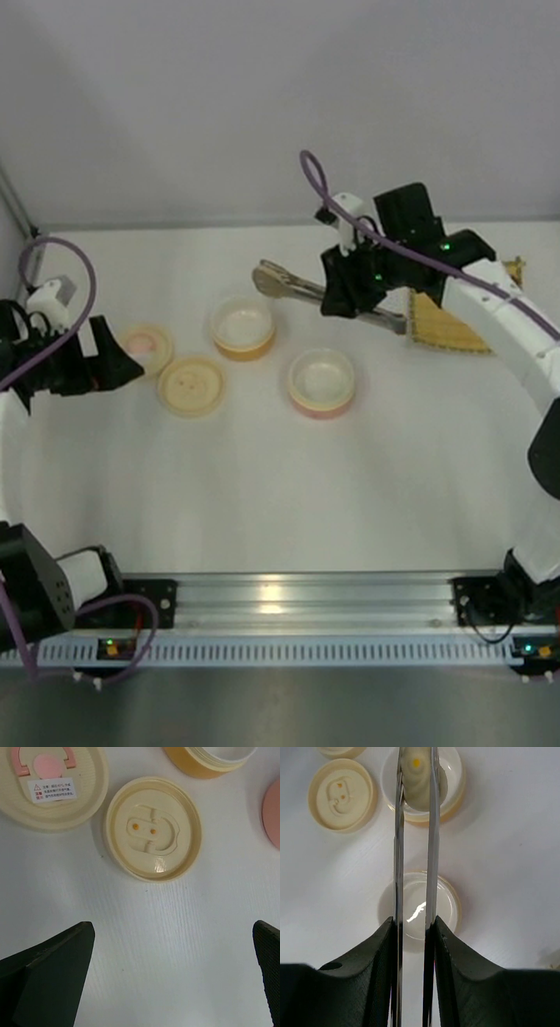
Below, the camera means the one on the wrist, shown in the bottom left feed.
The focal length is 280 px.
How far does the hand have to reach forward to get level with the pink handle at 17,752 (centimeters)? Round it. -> About 17 cm.
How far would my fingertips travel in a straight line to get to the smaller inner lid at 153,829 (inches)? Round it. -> About 7 in.
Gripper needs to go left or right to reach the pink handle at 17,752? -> Left.
